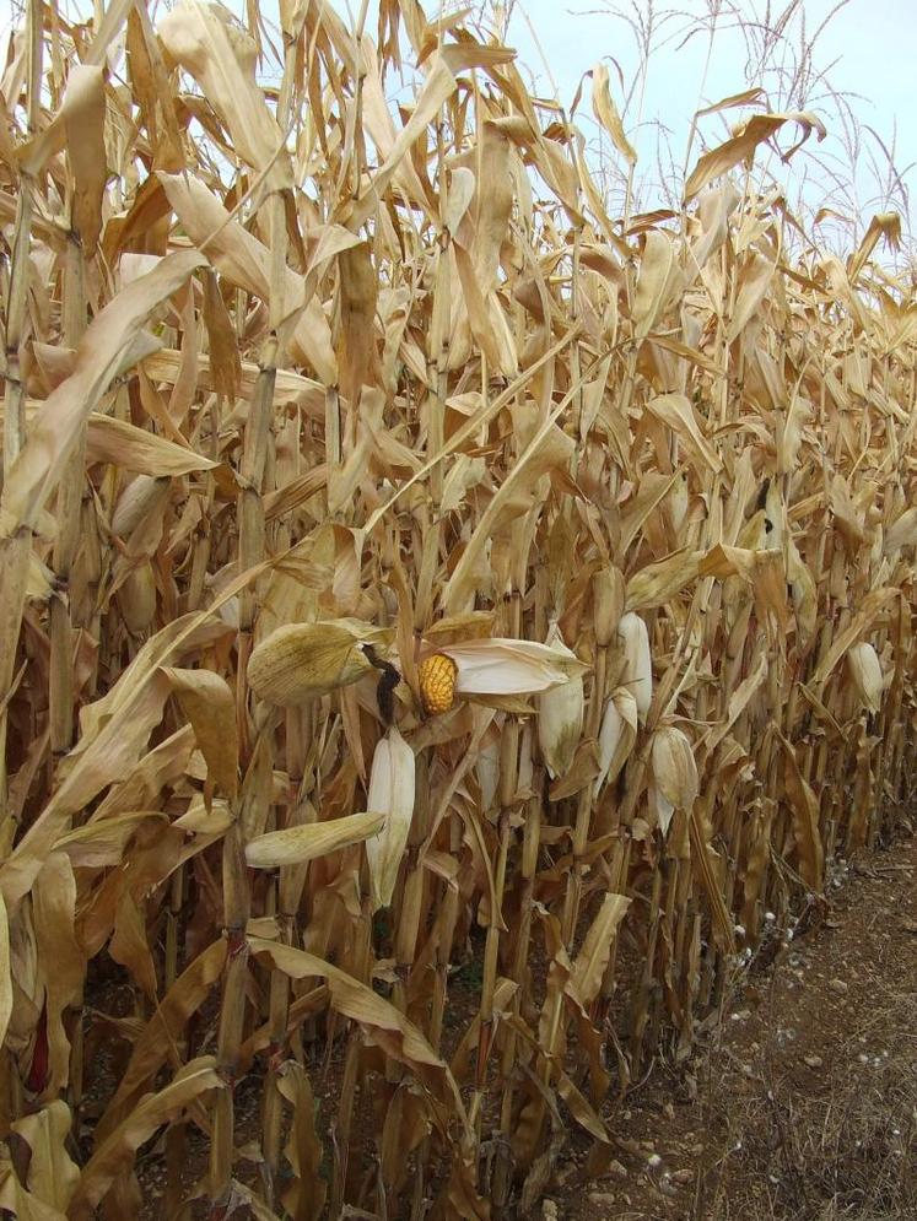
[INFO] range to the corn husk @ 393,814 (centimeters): 196
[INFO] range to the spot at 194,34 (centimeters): 179
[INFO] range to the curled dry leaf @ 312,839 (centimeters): 185
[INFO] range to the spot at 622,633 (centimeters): 260
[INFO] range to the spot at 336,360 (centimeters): 198
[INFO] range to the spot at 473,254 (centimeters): 221
